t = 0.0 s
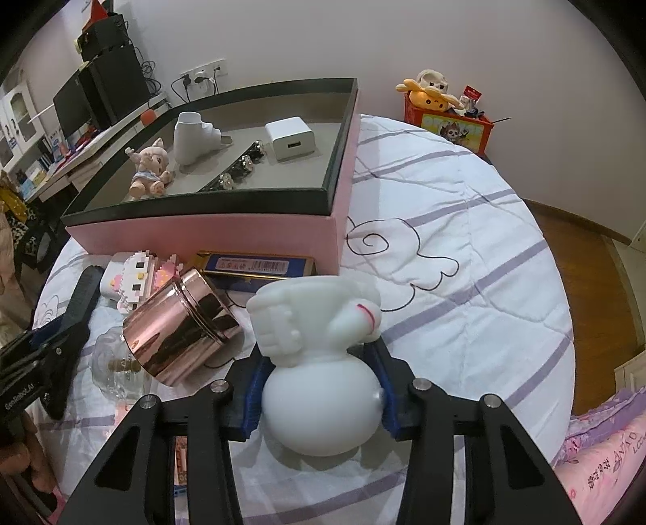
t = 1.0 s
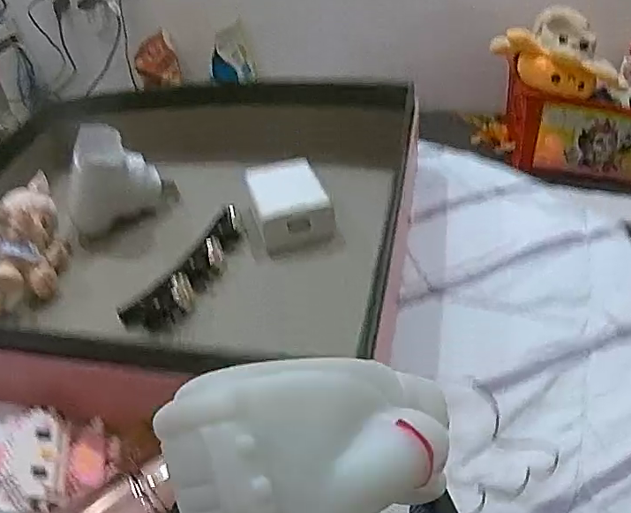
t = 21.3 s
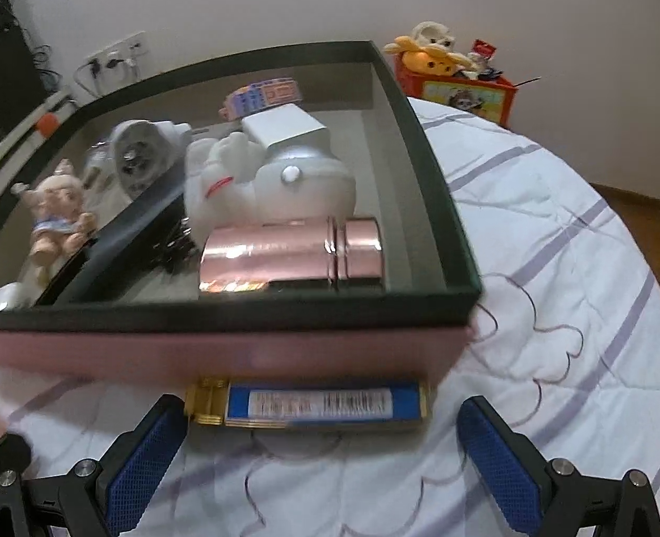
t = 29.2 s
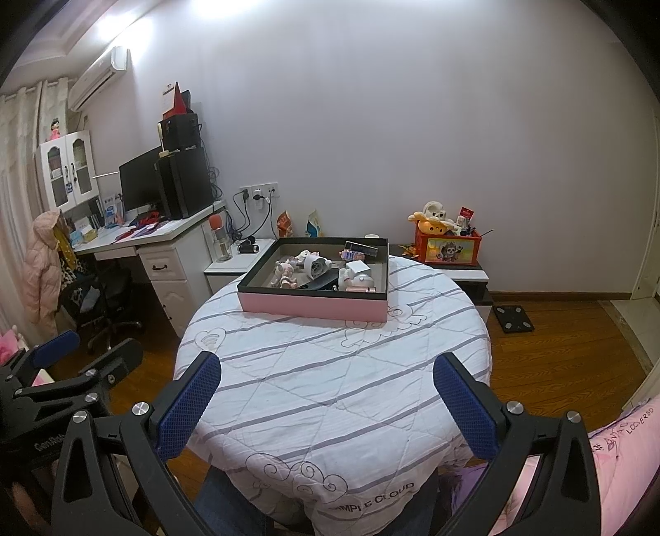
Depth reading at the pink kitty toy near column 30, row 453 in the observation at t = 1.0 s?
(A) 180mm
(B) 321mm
(A) 180mm
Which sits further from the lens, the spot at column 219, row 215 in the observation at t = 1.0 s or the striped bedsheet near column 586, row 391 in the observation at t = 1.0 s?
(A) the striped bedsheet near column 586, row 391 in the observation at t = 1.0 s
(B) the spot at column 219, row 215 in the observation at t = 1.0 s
(B) the spot at column 219, row 215 in the observation at t = 1.0 s
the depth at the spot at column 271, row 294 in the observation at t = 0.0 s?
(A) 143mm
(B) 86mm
(B) 86mm
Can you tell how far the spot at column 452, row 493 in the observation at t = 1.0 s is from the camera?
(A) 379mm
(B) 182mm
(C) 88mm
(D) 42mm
(B) 182mm
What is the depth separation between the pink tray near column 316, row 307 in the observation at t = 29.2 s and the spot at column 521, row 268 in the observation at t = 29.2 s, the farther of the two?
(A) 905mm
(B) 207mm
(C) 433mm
(A) 905mm
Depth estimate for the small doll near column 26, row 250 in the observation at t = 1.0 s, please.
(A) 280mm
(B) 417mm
(A) 280mm
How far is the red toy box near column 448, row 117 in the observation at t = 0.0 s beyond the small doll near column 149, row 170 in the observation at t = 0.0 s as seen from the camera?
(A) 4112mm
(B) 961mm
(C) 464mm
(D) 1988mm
(C) 464mm
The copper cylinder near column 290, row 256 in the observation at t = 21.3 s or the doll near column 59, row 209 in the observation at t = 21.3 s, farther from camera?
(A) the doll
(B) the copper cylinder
(A) the doll
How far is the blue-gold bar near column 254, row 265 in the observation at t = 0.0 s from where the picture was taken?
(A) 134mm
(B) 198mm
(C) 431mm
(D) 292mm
(A) 134mm
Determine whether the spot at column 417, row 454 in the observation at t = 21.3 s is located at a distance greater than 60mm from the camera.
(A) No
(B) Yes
(B) Yes
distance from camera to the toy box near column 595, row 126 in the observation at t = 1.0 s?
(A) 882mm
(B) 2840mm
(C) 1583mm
(A) 882mm
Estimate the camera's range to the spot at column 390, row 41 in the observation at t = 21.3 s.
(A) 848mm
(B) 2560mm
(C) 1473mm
(A) 848mm
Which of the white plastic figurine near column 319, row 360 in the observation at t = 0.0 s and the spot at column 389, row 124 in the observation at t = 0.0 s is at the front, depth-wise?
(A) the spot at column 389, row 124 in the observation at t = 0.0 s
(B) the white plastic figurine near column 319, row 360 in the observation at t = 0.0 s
(B) the white plastic figurine near column 319, row 360 in the observation at t = 0.0 s
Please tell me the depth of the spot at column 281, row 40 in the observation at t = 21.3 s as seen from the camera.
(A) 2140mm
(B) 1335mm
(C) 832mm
(C) 832mm
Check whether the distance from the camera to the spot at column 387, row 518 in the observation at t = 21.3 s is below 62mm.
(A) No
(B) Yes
(A) No
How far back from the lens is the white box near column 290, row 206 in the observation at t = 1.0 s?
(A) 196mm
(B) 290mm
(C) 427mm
(B) 290mm
